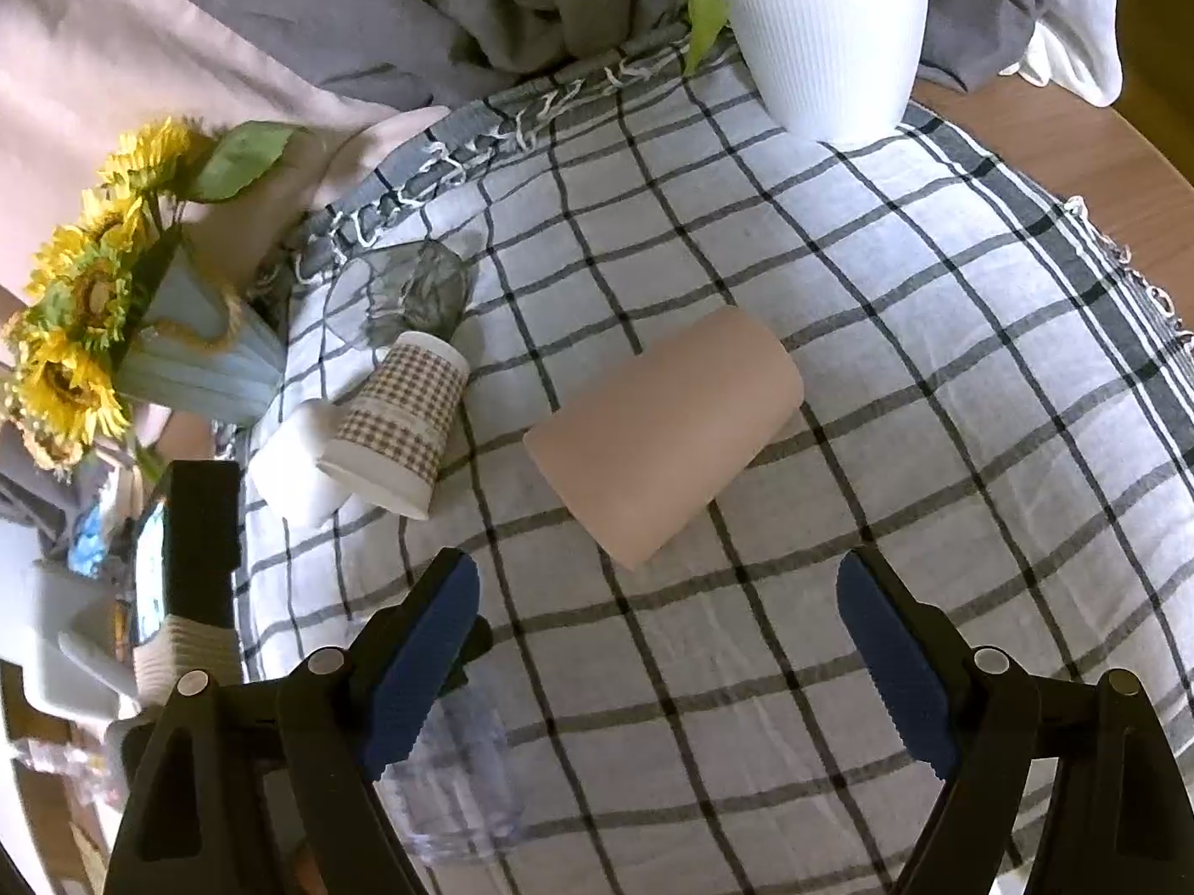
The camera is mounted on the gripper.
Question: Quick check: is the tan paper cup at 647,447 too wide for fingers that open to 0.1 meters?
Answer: Nope

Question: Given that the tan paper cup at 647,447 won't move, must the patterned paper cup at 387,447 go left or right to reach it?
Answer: right

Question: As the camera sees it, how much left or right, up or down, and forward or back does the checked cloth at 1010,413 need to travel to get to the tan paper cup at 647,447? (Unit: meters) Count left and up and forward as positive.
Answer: (0.175, -0.012, -0.019)

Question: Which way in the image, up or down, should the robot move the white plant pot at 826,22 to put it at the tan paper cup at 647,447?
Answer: down

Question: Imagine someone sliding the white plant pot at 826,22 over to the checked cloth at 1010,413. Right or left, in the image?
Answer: right

